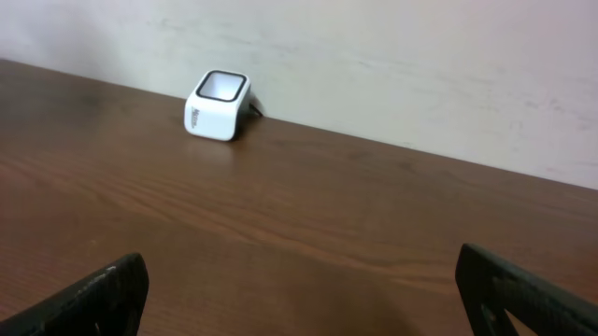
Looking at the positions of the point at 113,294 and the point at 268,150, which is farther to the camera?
the point at 268,150

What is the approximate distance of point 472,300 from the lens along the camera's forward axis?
88mm

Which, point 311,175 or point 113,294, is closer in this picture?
point 113,294

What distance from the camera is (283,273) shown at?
30.3 cm

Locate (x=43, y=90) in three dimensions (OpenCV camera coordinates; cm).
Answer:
(-49.9, -15.2, 59.3)

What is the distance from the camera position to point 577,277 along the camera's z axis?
359 millimetres

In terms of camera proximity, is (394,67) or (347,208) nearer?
(347,208)

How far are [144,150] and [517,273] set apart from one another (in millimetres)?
481

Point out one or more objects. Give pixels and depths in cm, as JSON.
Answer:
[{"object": "pale wall", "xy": [420, 65], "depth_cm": 53.3}]

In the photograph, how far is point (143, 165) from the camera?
426mm

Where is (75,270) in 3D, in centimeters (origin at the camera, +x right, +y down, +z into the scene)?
(-19.9, 9.3, 27.1)

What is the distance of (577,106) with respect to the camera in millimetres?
512

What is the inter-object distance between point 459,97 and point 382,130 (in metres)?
0.15

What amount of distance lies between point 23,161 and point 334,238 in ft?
1.35

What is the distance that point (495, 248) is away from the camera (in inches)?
15.07

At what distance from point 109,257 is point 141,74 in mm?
492

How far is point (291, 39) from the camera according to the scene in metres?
0.56

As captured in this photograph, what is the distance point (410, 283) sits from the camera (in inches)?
12.40
